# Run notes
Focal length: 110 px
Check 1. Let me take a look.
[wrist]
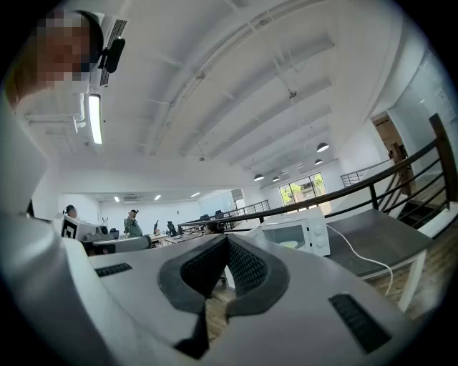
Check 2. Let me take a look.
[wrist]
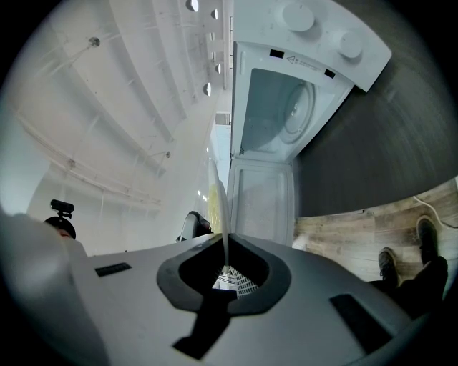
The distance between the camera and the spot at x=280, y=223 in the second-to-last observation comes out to 72 centimetres.
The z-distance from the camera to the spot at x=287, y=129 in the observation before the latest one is 455 centimetres.
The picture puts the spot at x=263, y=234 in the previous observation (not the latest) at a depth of 81 centimetres.
